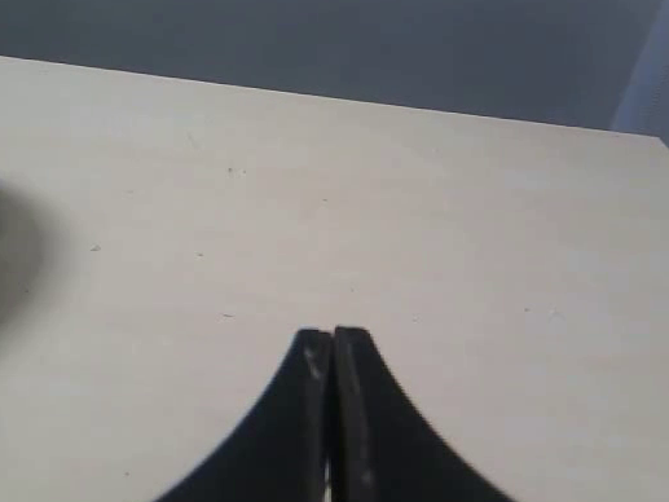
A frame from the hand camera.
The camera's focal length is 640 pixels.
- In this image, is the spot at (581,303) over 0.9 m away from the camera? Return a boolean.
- false
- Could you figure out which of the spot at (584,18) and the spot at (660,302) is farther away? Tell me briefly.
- The spot at (584,18) sits farther back.
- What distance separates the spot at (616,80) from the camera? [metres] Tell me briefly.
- I'd estimate 0.878 m.
